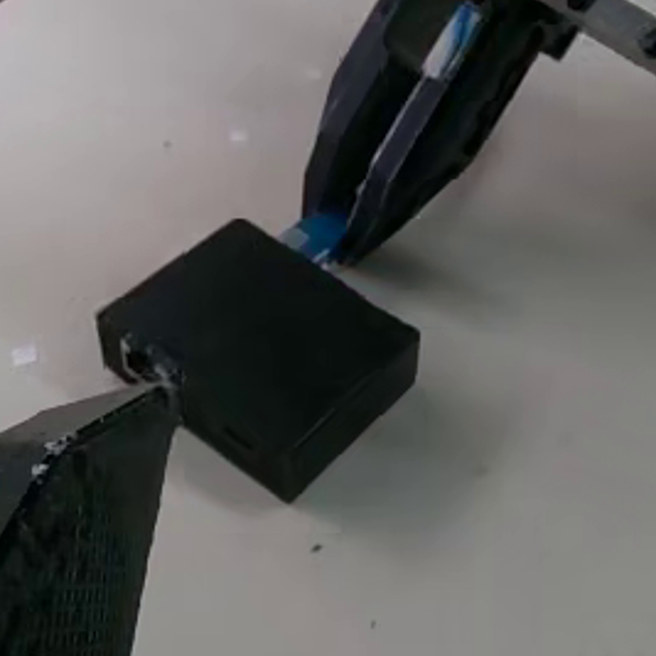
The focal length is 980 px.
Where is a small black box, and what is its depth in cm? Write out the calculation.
Pixel: (286, 362)
Endpoints: (161, 271), (364, 426)
Span in pixels = √((364 − 161)² + (426 − 271)²) = 255 px
Real span ≈ 5.7 cm
Distance from the camera = focal length × real span / span in pixels = 980 × 5.7 / 255 = 21.9 cm
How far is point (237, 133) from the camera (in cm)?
27.8
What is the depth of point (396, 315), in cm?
23.5
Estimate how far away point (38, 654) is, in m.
0.07
